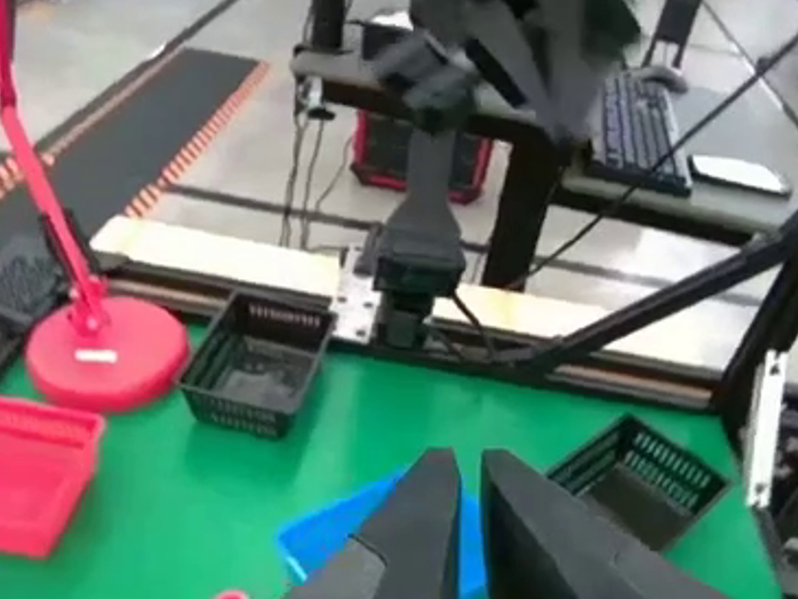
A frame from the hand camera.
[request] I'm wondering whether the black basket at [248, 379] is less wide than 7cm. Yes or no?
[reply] no
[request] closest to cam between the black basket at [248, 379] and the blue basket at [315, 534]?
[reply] blue basket
